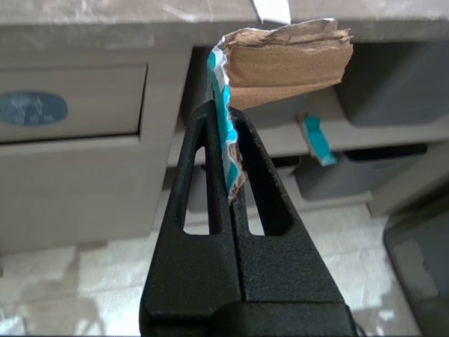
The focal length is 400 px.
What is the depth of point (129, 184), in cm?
80.7
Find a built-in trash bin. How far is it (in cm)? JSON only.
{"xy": [365, 168], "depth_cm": 103.7}
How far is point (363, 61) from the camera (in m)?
0.827
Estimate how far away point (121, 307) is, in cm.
105.8
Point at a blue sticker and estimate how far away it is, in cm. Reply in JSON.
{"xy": [23, 108], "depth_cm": 54.8}
